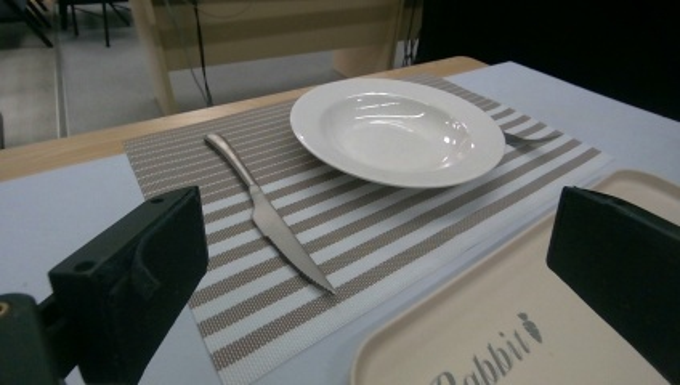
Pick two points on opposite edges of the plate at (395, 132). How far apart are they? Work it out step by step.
Physical size: about 20.5 cm
Edges: (292, 112), (503, 154)
Size in the image = sqrt((503 - 292)^2 + (154 - 112)^2) = 215 px
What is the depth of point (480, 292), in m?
0.236
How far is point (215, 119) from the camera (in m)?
0.409
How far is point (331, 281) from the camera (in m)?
0.240
